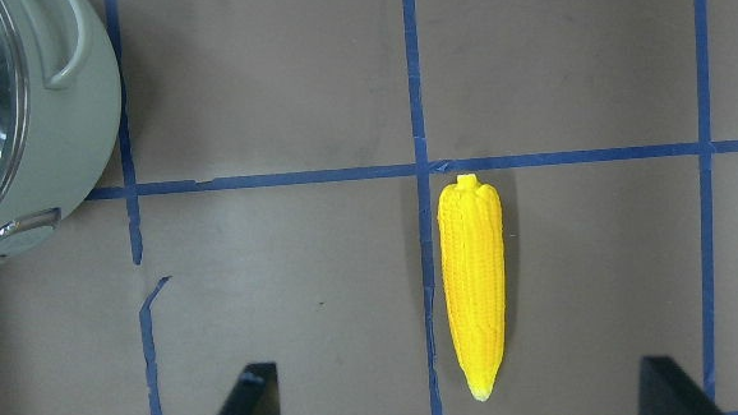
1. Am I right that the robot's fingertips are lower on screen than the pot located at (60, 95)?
Yes
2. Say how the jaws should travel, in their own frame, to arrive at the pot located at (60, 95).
Left 240 mm, up 76 mm, forward 227 mm
